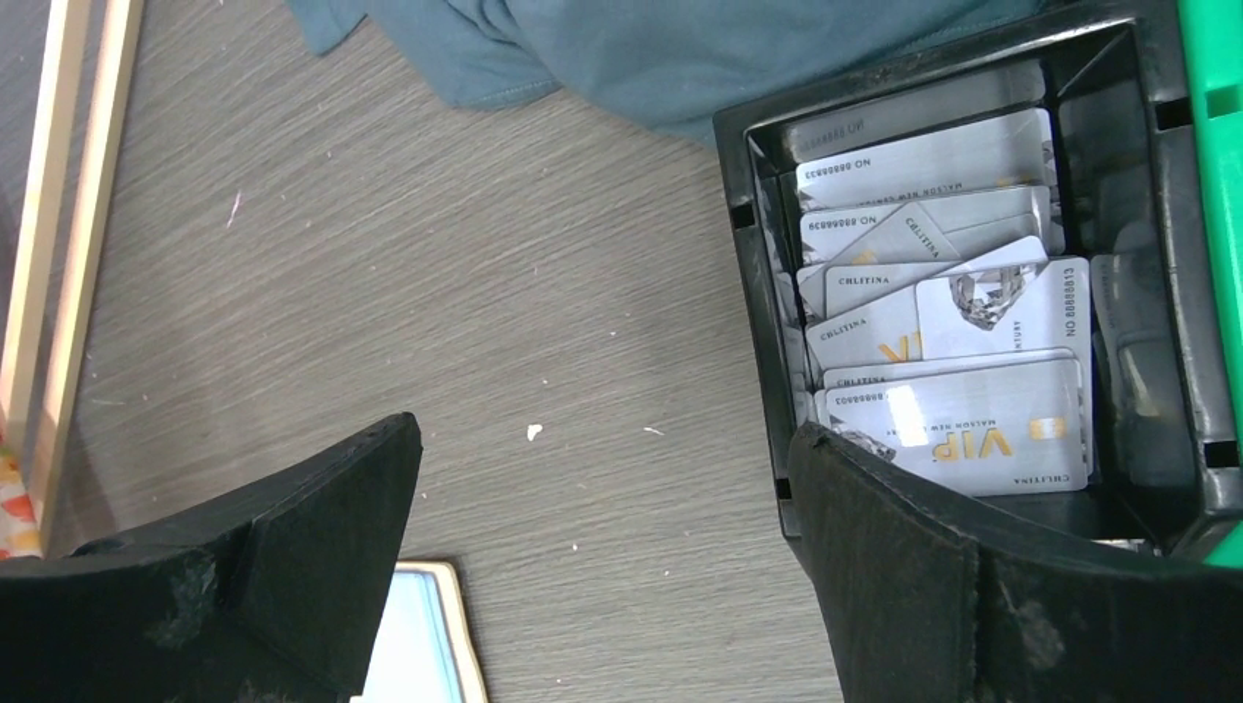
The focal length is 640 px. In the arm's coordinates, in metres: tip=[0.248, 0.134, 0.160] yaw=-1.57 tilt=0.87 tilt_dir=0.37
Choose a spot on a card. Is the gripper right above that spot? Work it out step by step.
Card: pixel (976, 428)
Spot straight below the gripper: (735, 377)
Error right in the picture ≈ 0.095 m
Error up in the picture ≈ -0.014 m
Picture right, in the arm's axes = (cos(yaw), sin(yaw)) = (cos(-1.57), sin(-1.57)) = (0.001, -1.000)
Picture up, in the arm's axes = (-sin(yaw), cos(yaw)) = (1.000, 0.001)
Move = error right × picture right + error up × picture up = 0.095 × (0.001, -1.000) + (-0.014) × (1.000, 0.001) = (-0.014, -0.095) m
New position = tip + move = (0.248, 0.134) + (-0.014, -0.095) = (0.234, 0.039) m
Distance to move = √((-0.014)² + (-0.095)²) = 0.096 m
Lined up (within 0.02 m)? 0.096 ≥ 0.02, so no
